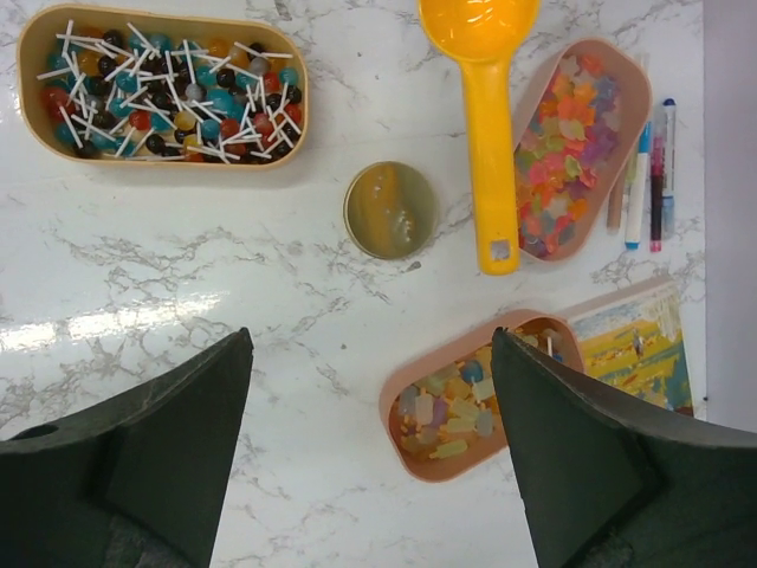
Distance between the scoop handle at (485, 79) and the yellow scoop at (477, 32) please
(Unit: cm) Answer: roughly 2.6 centimeters
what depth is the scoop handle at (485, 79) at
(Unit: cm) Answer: roughly 22.7 centimeters
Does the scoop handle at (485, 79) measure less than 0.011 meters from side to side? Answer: nope
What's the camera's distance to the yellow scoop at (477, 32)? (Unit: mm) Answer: roughly 230 millimeters
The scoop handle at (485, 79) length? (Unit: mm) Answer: roughly 109 millimeters
